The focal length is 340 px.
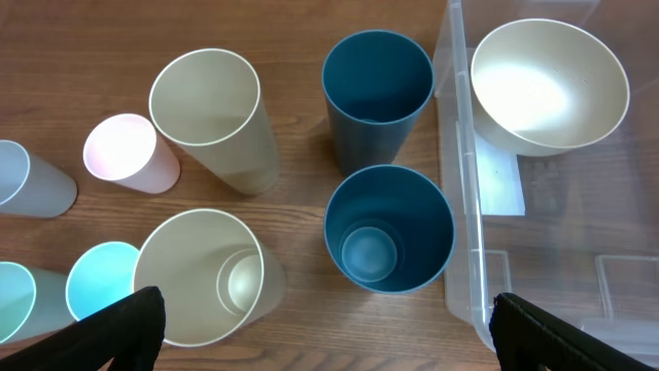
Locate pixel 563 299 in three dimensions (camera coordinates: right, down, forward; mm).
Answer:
(256, 124, 365)

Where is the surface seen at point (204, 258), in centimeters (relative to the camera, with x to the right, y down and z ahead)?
(-12.4, 7.0, 32.6)

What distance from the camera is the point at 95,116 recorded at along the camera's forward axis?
456 millimetres

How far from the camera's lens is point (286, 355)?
0.357 m

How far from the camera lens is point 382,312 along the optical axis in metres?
0.368

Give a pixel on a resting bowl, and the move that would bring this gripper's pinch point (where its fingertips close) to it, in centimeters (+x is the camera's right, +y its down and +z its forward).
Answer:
[546, 81], offset (28.0, -17.0, 33.6)

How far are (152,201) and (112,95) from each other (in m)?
0.177

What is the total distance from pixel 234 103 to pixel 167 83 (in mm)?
74

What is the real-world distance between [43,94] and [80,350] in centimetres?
56.7

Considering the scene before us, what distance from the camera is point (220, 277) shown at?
1.235 feet

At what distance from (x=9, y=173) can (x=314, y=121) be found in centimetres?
35.8

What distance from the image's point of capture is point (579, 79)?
403 mm

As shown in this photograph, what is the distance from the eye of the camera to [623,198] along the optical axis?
39.9 centimetres

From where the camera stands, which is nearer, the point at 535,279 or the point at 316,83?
the point at 535,279

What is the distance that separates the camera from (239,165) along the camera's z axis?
308 mm

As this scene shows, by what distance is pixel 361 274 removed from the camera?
374 mm

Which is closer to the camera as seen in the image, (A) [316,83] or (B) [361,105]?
(B) [361,105]

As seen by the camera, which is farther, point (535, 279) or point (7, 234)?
point (7, 234)
